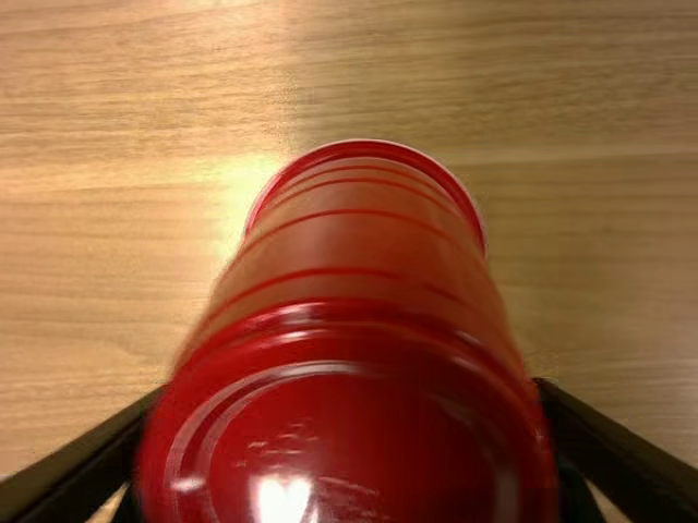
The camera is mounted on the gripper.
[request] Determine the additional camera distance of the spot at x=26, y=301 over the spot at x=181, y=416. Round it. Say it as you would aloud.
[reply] Five inches
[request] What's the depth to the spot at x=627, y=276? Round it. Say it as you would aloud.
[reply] Seven inches
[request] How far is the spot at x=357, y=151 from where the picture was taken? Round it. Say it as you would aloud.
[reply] Six inches
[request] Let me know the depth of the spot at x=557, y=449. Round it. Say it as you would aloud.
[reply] Three inches
